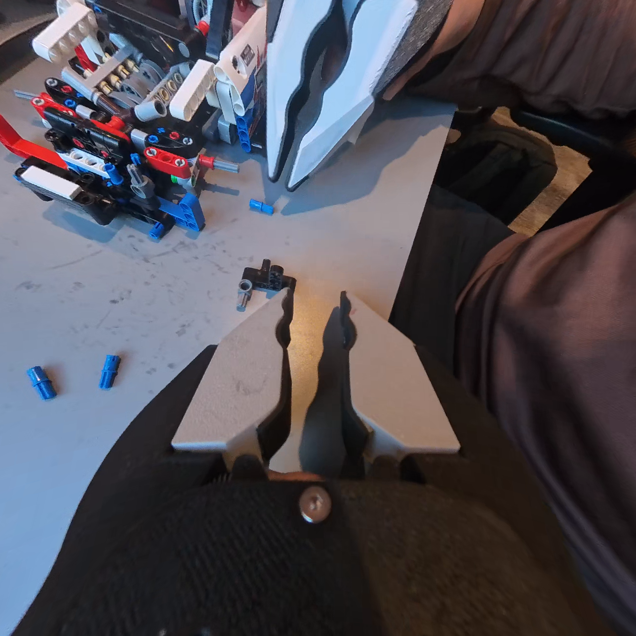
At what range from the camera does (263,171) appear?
189mm

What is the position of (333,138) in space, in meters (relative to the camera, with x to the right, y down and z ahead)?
(0.009, -0.101, 0.151)

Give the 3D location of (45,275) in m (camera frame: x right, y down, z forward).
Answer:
(-0.144, -0.023, 0.141)

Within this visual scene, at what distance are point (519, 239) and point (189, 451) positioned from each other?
1.292 ft

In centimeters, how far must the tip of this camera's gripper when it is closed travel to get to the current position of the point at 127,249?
11.2

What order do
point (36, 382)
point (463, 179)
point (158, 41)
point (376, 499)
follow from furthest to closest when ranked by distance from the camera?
point (463, 179), point (158, 41), point (36, 382), point (376, 499)

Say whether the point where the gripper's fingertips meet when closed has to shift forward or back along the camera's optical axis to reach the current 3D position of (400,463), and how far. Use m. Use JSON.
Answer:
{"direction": "back", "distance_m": 0.089}

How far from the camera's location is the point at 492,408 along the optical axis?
20.6 centimetres

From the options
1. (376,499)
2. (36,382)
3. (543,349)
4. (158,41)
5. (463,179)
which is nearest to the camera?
(376,499)

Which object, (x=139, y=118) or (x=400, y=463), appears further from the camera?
(x=139, y=118)

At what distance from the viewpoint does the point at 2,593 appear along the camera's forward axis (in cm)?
10.1

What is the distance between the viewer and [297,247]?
0.571 ft

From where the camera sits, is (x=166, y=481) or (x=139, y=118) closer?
(x=166, y=481)

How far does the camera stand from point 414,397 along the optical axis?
75 mm

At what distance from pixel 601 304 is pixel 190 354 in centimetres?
24.9

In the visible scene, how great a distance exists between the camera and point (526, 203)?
74.4 centimetres

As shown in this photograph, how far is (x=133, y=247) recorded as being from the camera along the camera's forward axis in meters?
0.15

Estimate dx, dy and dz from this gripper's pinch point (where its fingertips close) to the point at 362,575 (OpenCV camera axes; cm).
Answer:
(0.7, 5.5, -11.1)

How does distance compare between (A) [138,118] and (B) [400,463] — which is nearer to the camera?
(B) [400,463]

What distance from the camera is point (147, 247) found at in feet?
0.51

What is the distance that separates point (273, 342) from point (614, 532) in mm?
217

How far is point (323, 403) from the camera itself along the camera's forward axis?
145mm

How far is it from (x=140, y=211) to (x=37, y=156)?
0.07 metres

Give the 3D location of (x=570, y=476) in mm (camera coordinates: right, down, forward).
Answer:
(153, 96, 162)

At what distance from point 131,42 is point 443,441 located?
25.0 centimetres

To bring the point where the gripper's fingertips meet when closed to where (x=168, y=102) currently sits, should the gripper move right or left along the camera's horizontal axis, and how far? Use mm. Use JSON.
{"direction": "left", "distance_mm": 84}

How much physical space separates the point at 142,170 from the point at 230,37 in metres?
0.10
